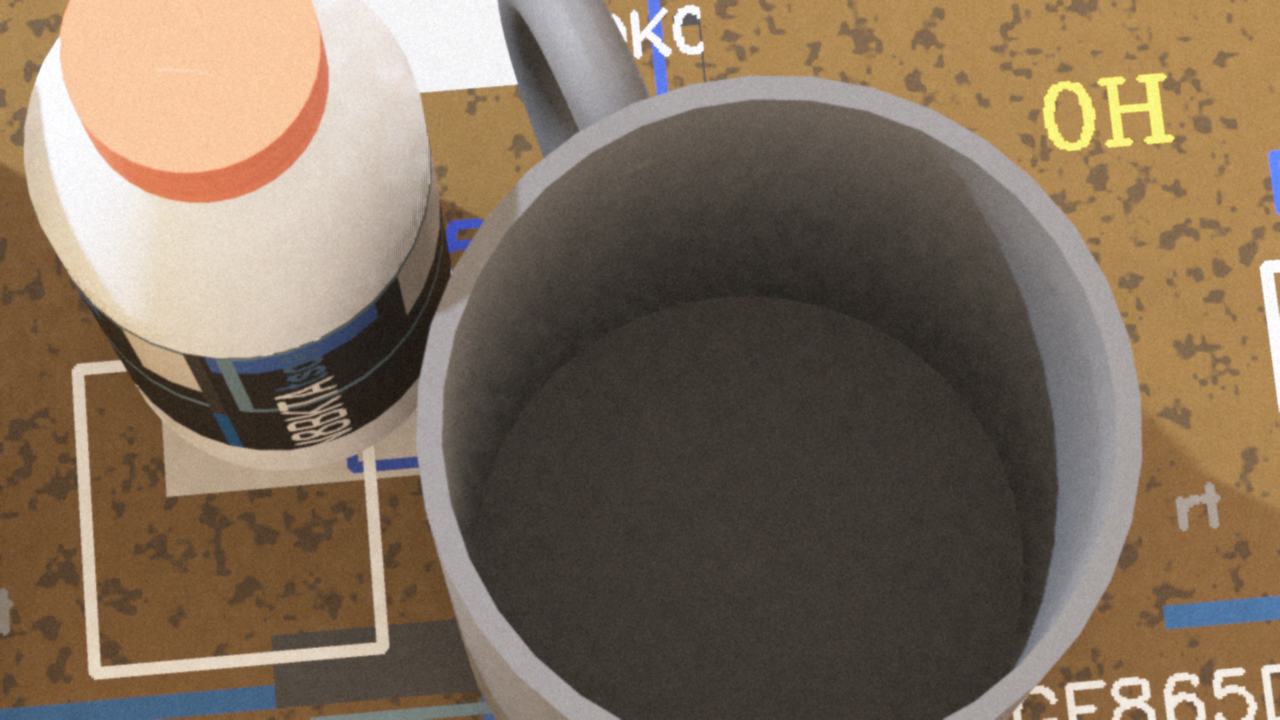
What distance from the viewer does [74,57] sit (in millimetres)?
408

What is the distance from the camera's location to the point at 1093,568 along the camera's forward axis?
0.42 meters

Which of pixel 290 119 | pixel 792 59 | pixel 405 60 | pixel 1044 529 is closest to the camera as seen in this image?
pixel 290 119

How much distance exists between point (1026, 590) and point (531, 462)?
0.243 ft

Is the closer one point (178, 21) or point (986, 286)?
point (178, 21)

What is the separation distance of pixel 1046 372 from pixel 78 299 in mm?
151

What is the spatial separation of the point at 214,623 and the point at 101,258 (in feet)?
0.32

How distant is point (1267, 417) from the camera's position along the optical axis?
1.724 ft

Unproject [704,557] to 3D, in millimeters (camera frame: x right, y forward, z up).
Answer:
(9, 516, -29)

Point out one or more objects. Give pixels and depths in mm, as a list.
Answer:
- bottle [246, 215]: 423 mm

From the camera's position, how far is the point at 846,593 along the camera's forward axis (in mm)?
515

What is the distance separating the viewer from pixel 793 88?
1.409 feet

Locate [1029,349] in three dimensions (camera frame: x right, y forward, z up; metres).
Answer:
(0.051, 0.467, 0.001)

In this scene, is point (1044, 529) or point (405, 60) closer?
point (405, 60)

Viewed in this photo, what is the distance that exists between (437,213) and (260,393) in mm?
34

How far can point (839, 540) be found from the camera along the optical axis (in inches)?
20.35

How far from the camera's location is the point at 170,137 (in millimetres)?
406

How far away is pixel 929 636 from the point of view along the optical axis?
20.23 inches
